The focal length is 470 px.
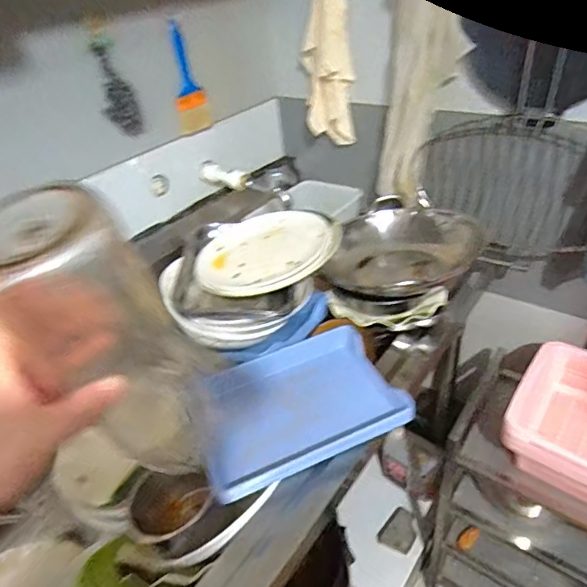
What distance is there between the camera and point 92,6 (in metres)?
0.811

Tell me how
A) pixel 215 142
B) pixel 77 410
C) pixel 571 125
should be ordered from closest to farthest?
pixel 77 410 → pixel 571 125 → pixel 215 142

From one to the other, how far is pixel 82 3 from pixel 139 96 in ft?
0.652

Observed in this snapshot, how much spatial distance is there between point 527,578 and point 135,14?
1.542 metres

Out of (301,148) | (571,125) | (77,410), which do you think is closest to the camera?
(77,410)

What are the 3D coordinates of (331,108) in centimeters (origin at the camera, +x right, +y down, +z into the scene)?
(9.4, -45.5, 114.9)

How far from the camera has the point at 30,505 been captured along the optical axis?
0.820 metres

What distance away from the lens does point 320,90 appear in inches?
44.24

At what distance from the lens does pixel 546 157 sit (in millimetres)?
901

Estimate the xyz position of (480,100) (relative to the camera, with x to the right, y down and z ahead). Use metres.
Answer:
(0.375, -0.387, 0.937)

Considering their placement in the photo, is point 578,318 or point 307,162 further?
point 307,162

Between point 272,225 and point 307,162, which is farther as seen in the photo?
point 307,162

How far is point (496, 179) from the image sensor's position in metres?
1.003

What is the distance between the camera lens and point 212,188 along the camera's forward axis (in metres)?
1.192

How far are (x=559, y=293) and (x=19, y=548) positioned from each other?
3.826 feet

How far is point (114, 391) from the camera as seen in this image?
0.919 ft

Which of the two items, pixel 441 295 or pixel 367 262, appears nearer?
pixel 441 295

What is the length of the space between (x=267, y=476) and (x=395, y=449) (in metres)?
0.920

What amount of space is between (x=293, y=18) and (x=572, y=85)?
0.715 metres

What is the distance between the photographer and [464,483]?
1.120 metres

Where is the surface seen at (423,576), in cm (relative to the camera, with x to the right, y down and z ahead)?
(38.6, 84.1, 138.5)

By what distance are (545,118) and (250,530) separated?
33.39 inches

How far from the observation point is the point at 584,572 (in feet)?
3.423
